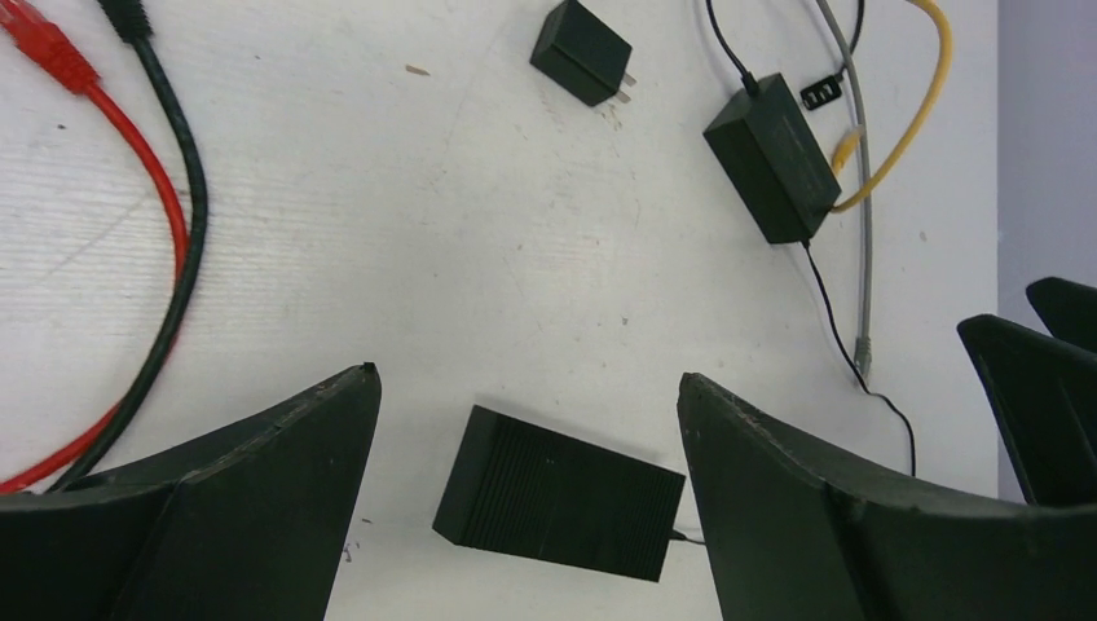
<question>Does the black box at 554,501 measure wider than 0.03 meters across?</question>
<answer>yes</answer>
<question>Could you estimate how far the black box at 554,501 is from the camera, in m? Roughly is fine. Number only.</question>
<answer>0.29</answer>
